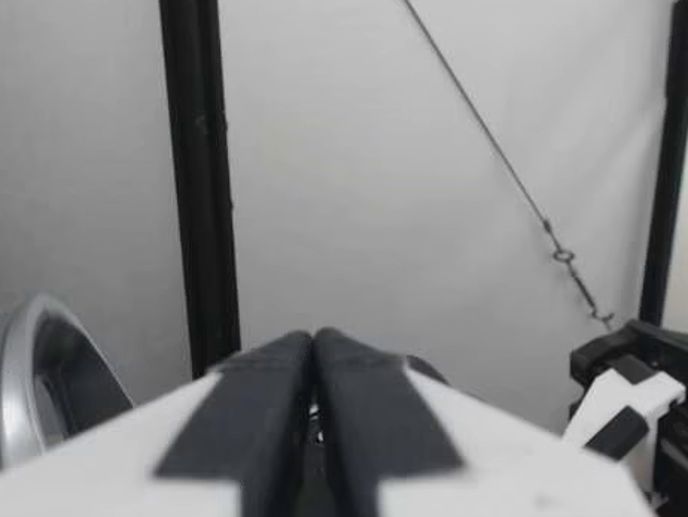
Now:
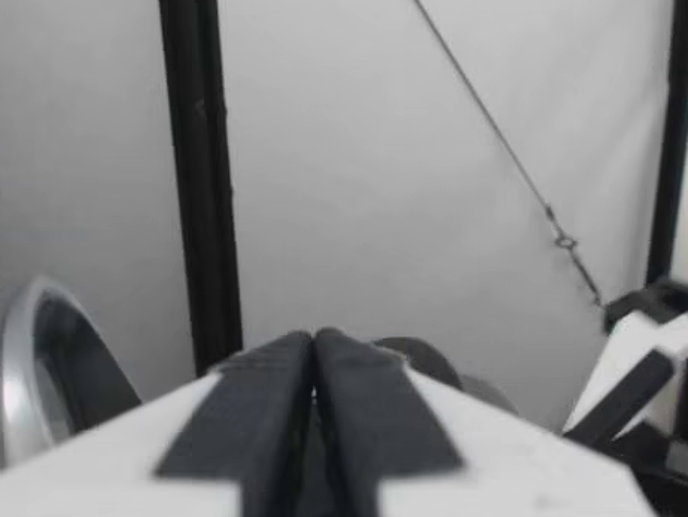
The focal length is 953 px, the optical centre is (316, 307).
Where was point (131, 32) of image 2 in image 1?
[132, 48]
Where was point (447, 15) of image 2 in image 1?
[446, 31]
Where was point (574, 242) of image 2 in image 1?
[571, 255]
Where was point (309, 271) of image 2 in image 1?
[307, 286]
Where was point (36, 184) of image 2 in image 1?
[36, 199]
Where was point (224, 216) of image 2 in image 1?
[223, 231]
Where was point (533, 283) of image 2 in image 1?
[531, 297]
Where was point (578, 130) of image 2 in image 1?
[576, 144]
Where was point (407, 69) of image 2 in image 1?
[406, 84]
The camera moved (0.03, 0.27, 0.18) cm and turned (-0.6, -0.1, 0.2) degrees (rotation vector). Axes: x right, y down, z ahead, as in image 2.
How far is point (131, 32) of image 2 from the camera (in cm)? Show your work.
Match in image 1: (132, 48)
Lens distortion: small
With the camera's turn undone = (132, 48) rotated by (0.6, 0.1, -0.2) degrees = (132, 38)
Disparity in y = 38 - 32 = 6 px, too small to triangulate
Estimated depth ≈ 40.8 cm
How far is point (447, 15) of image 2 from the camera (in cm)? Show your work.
Match in image 1: (446, 31)
Lens distortion: small
With the camera's turn undone = (446, 31) rotated by (0.6, 0.1, -0.2) degrees = (447, 20)
Disparity in y = 20 - 15 = 5 px, too small to triangulate
Estimated depth ≈ 55.2 cm
